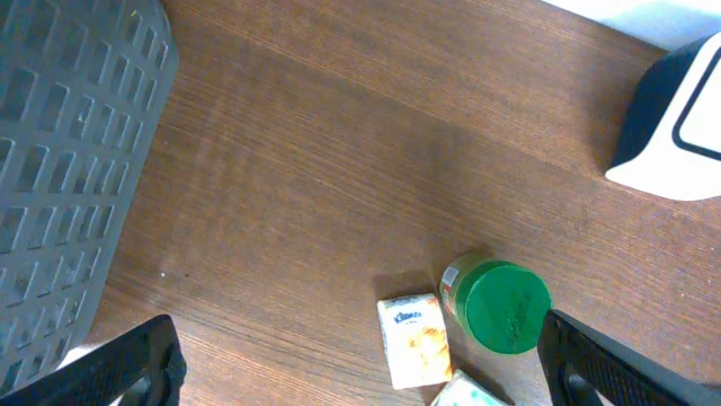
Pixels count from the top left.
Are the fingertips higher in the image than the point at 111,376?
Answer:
Yes.
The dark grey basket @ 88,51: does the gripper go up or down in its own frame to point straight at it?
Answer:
Go up.
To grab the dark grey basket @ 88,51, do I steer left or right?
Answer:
Left, no doubt.
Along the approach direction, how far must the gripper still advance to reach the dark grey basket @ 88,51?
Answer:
16.5 cm from the fingertips.
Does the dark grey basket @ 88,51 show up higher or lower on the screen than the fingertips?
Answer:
In the image, the dark grey basket @ 88,51 appears higher than the fingertips.
